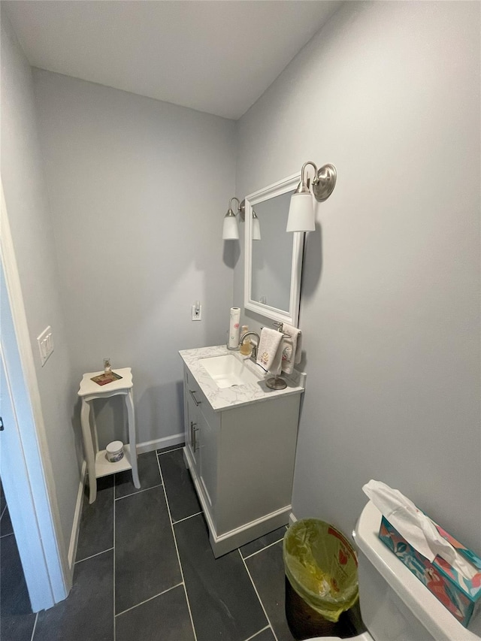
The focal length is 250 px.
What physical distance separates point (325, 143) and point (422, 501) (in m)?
1.32

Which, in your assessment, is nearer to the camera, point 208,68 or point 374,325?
point 374,325

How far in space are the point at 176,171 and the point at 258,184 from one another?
0.56 meters

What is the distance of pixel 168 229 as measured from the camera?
169 cm

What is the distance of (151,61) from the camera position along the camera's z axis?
1.20 meters

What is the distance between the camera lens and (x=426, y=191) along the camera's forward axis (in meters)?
0.70

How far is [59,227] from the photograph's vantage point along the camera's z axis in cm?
143

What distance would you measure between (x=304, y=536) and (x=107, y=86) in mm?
2533

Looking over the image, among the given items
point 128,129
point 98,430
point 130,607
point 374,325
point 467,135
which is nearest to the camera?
point 467,135

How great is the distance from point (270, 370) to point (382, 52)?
47.2 inches

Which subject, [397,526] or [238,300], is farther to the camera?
[238,300]

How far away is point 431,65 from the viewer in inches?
26.4

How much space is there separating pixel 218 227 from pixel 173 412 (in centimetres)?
146

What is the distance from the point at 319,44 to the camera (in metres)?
1.03

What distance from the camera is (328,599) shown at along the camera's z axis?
35.6 inches

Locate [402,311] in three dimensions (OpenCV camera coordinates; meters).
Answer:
(0.51, -0.03, 0.79)

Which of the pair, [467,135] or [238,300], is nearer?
[467,135]

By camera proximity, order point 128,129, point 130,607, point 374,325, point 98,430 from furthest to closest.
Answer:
point 98,430 > point 128,129 > point 130,607 > point 374,325

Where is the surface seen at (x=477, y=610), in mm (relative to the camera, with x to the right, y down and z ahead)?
(523, 640, 550)

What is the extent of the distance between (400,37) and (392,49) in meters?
0.03

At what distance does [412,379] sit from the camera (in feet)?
2.52

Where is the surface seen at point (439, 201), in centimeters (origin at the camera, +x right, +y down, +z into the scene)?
(54, -32, 67)

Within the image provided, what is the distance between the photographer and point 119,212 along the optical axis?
1.54 m
